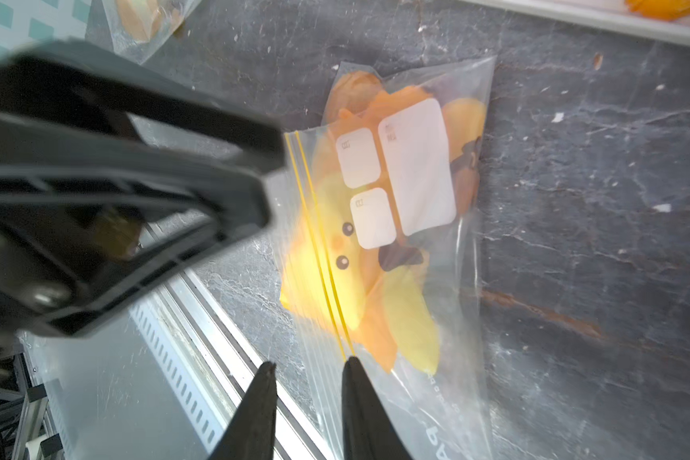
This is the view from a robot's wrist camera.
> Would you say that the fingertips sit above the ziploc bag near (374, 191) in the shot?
No.
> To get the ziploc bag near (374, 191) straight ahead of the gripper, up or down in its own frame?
Up.
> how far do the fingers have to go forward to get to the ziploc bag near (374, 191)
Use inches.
4.0 inches.
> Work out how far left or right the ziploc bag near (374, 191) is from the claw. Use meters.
Right by 0.043 meters.
